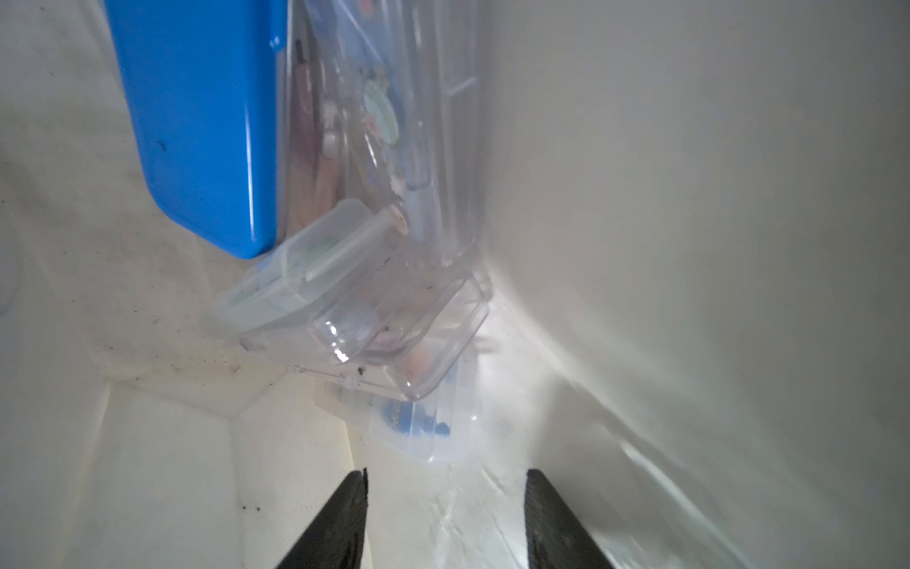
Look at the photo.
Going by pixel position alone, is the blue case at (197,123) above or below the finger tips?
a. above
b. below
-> a.
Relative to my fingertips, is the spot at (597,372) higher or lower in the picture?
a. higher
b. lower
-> a.
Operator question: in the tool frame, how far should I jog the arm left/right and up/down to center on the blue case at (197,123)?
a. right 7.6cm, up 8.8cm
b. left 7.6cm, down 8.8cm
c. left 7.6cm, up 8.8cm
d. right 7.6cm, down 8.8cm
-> c.
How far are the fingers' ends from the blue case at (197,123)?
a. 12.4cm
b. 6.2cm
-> a.
